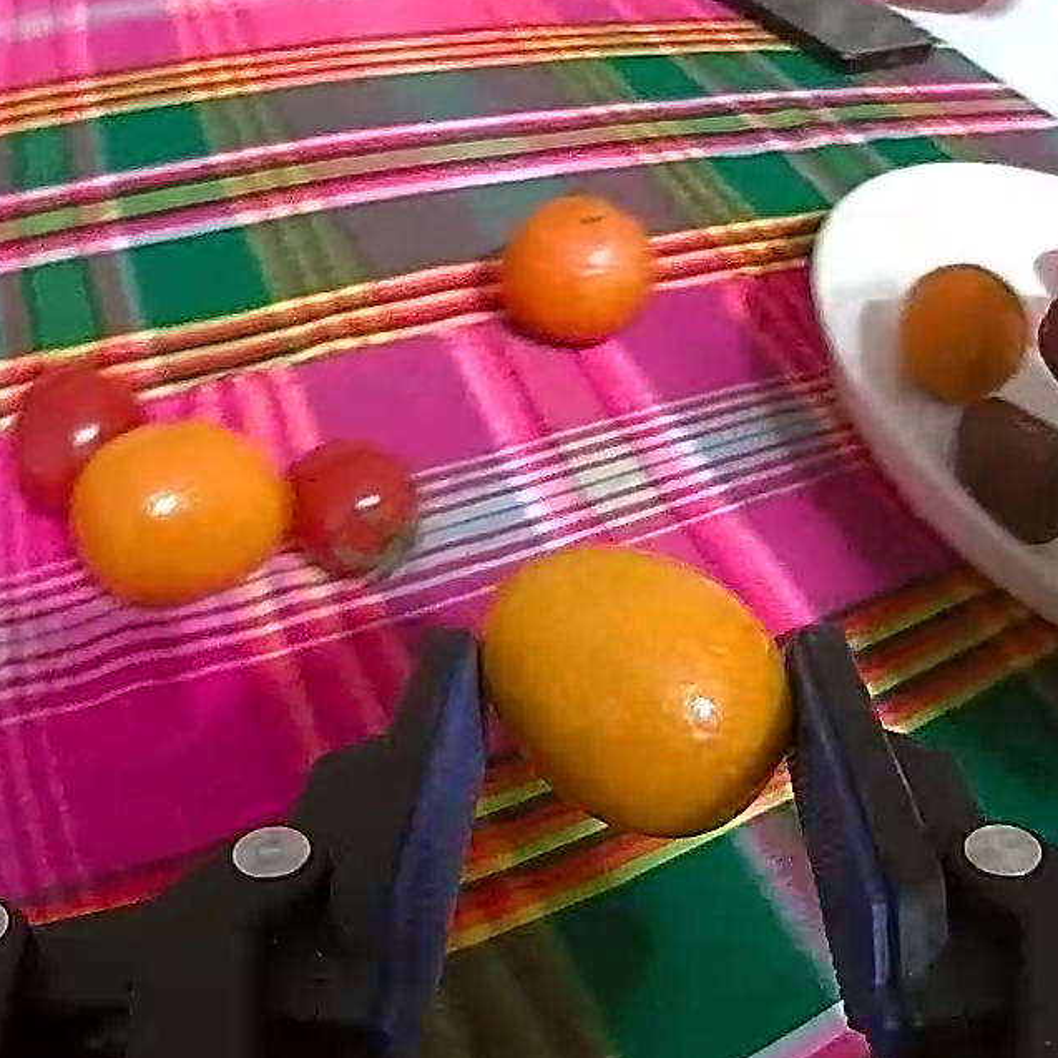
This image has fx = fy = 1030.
Quick check: width of the small red fruit @ column 351, row 494? In m, please. No need to be exact.
0.02
